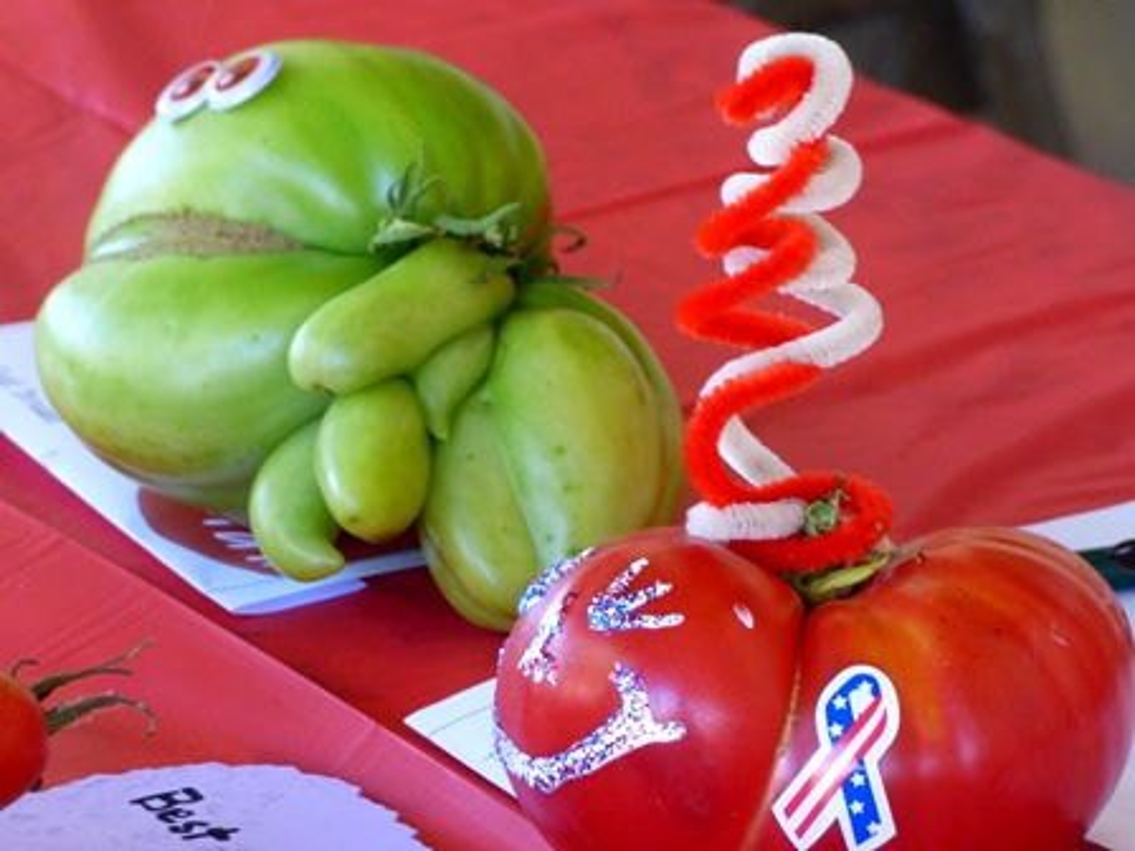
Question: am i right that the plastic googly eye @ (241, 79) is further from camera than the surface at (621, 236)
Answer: No

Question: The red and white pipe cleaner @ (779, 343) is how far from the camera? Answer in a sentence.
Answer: The range from the camera to the red and white pipe cleaner @ (779, 343) is 52.7 cm.

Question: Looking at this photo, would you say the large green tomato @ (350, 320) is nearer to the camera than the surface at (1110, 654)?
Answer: No

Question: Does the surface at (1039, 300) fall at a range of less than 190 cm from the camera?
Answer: Yes

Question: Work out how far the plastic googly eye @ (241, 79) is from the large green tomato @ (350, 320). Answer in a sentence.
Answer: The direct distance between the plastic googly eye @ (241, 79) and the large green tomato @ (350, 320) works out to 7.1 cm.

